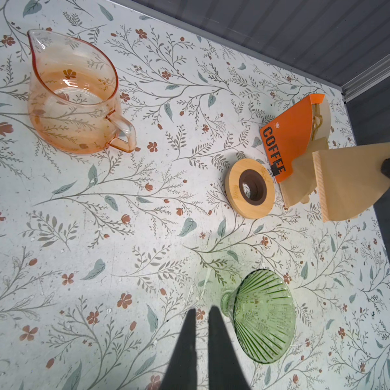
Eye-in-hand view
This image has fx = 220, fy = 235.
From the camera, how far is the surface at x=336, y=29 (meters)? 0.506 meters.
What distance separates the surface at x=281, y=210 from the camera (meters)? 0.422 meters.
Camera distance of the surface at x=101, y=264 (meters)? 0.268 meters.
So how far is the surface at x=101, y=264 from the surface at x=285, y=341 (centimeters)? 24.1 centimeters.
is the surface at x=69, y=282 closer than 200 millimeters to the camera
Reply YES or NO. NO.
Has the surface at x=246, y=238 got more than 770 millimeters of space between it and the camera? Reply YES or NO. NO.
